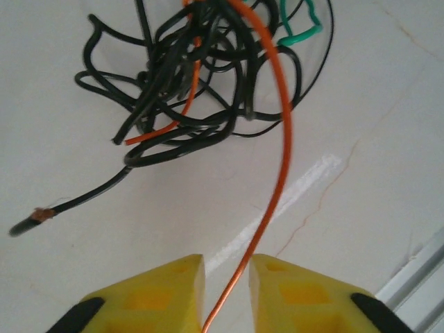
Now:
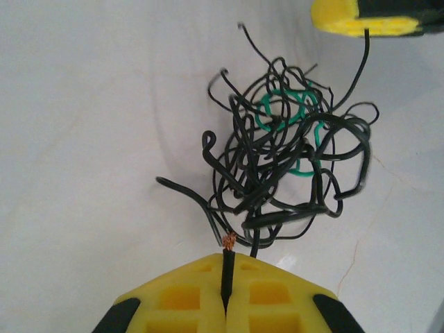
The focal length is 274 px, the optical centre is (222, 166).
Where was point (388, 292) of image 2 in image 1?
[386, 198]
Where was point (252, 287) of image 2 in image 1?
on the gripper
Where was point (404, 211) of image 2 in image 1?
[432, 102]
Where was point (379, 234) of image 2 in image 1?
[387, 133]
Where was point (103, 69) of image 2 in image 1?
out of view
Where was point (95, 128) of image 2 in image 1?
[9, 27]
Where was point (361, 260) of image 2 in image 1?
[355, 164]
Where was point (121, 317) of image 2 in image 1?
on the gripper
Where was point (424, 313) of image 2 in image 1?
[429, 220]
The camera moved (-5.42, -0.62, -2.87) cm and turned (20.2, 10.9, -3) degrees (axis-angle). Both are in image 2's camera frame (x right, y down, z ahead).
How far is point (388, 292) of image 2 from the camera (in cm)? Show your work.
Match in image 1: (386, 198)
Lens distortion: small
Without the rotation = (386, 198) rotated by (-20.2, -10.9, 3) degrees = (331, 304)
Shift in x = 331 - 388 = -57 px
Pixels from centre = 331 - 222 = 109 px
Depth = (focal length · move right - pixels from centre · move ahead) / shift = (274 · (-5.42) - 109 · (-2.87)) / (-57) = (-1485.08 - (-312.83)) / (-57) = -1172.25 / (-57) = 20.6 cm
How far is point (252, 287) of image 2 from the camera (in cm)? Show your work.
Match in image 1: it moves with the camera, so can't triangulate
Depth by eye ≈ 7.2 cm
